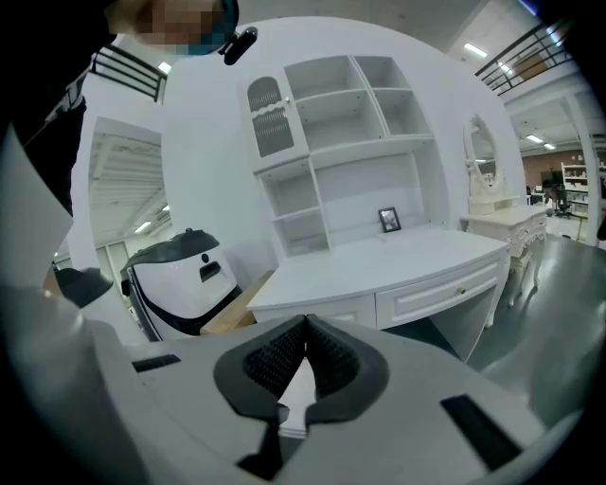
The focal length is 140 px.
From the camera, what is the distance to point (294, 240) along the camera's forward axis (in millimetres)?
995

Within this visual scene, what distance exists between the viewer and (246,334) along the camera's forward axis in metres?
0.072

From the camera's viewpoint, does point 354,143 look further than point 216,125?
No

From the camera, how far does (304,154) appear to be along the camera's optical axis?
24.48 inches

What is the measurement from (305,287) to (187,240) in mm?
661

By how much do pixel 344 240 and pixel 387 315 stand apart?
62.6 cm

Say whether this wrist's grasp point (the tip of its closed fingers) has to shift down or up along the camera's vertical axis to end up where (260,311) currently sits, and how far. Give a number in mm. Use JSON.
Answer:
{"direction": "down", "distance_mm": 167}

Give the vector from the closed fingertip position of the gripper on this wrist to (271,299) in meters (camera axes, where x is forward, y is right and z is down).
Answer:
(0.333, -0.102, 0.131)

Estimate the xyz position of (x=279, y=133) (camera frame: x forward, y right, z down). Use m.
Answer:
(0.609, -0.126, -0.552)

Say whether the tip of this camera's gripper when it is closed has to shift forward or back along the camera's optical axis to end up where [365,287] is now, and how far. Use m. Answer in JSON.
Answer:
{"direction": "forward", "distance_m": 0.268}

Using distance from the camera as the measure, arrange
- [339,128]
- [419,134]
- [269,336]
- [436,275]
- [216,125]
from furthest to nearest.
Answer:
[216,125], [339,128], [419,134], [436,275], [269,336]

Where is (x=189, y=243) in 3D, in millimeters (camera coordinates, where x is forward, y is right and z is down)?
(636, -606, 4)

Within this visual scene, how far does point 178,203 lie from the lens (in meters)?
1.092

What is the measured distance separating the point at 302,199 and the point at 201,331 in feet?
2.926

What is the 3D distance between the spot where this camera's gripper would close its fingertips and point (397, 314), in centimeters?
42.5

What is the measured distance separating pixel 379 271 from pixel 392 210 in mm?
623

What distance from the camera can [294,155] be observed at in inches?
24.61

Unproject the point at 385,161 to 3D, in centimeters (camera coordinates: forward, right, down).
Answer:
(80.2, 53.7, -54.3)

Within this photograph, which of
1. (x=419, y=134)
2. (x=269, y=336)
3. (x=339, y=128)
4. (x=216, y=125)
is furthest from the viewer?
(x=216, y=125)

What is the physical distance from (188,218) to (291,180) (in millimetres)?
1020

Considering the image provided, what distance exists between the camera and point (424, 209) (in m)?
0.816

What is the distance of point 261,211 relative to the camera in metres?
0.997

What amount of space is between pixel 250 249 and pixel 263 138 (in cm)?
76.6

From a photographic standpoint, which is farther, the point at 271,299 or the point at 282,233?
the point at 282,233

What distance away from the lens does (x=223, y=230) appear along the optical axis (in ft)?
3.515

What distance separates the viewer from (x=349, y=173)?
85.6 cm
